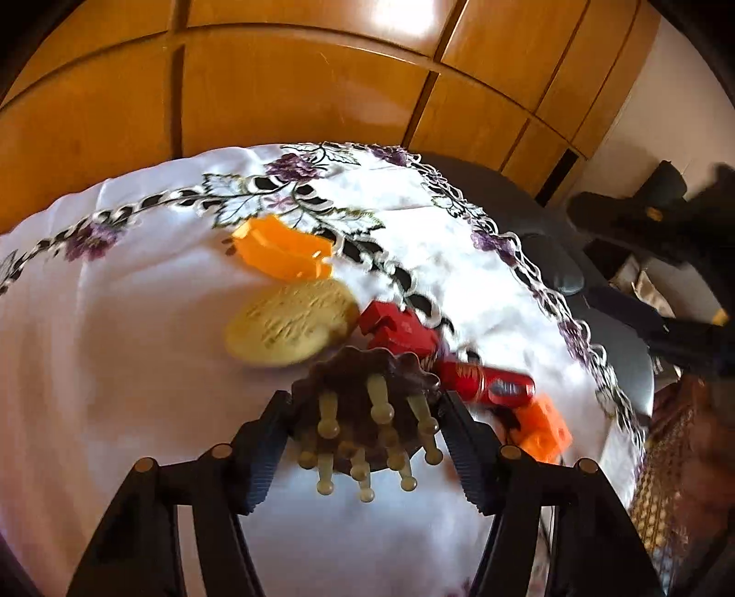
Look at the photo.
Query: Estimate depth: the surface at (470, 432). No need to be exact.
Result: It's roughly 0.08 meters from the lens.
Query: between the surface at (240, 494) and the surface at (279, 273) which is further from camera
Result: The surface at (279, 273) sits farther back.
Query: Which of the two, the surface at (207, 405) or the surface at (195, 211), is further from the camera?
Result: The surface at (195, 211) is farther.
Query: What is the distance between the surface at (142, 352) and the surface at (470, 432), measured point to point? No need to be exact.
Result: It comes to 0.16 meters.
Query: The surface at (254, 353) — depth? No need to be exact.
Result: Maybe 0.12 meters.
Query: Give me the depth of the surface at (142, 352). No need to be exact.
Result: I'd say 0.12 meters.
